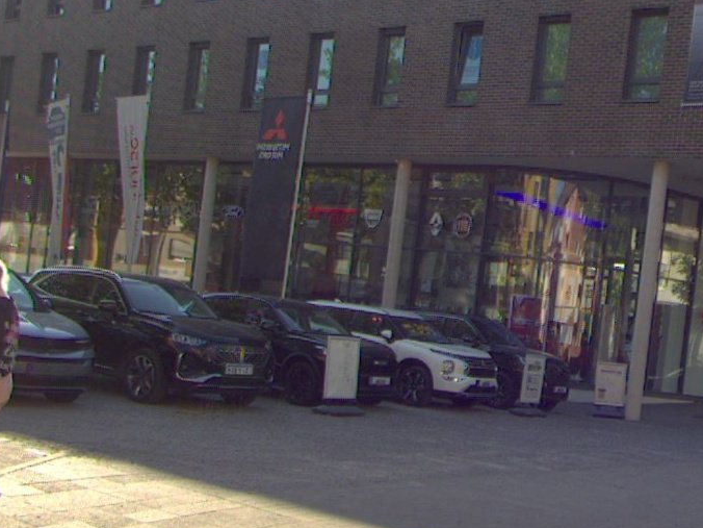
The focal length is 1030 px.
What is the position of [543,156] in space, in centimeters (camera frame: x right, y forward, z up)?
(444, 2388, 243)

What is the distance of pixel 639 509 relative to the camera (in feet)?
31.6

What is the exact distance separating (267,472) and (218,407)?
612 cm

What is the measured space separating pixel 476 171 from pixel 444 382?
8.92m

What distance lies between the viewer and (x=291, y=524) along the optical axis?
7514 millimetres

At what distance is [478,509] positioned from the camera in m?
8.84

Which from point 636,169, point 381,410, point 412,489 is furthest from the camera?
point 636,169

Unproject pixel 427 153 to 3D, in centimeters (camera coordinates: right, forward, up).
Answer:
(196, 2628, 264)

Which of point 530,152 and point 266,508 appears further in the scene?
point 530,152

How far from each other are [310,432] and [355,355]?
2755mm

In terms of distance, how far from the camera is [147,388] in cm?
1493

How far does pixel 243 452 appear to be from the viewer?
11.1 m

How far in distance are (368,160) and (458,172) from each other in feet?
8.48

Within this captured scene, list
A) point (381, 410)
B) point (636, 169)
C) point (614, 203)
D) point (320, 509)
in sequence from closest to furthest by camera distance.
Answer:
1. point (320, 509)
2. point (381, 410)
3. point (636, 169)
4. point (614, 203)

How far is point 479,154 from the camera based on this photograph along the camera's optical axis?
82.4 feet

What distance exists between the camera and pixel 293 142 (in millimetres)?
23565

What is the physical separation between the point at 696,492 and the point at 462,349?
8.99 meters

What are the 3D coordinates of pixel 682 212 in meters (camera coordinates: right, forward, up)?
(8.55, 25.88, 1.37)

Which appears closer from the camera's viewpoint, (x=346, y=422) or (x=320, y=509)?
(x=320, y=509)

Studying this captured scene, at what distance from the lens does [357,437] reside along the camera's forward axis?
13615 millimetres

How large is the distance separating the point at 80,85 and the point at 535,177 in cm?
1626

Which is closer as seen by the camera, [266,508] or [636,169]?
[266,508]

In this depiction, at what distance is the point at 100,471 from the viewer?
30.4 ft
